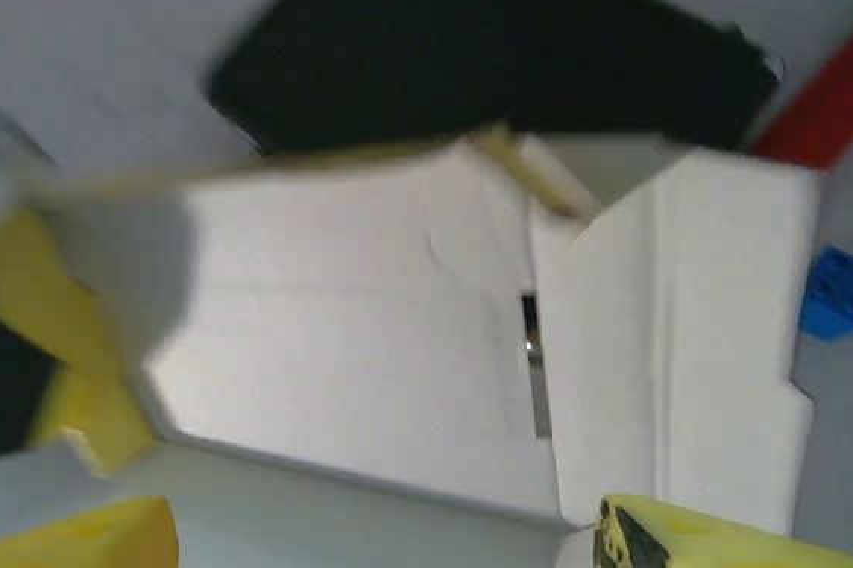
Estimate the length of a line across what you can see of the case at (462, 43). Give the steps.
Physical size ≈ 30.9 cm
Endpoints: (229, 47), (746, 40)
Size in the image = √((746 - 229)² + (47 - 40)²) = 517 px
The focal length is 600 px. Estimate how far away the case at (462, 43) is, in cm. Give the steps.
Depth = focal length × physical size / size in the image = 600 × 30.9 / 517 = 35.9 cm
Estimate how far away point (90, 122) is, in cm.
50.9
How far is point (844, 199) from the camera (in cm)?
33.8
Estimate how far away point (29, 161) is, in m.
0.212
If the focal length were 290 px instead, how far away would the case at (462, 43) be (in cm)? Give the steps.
Depth = focal length × physical size / size in the image = 290 × 30.9 / 517 = 17.3 cm
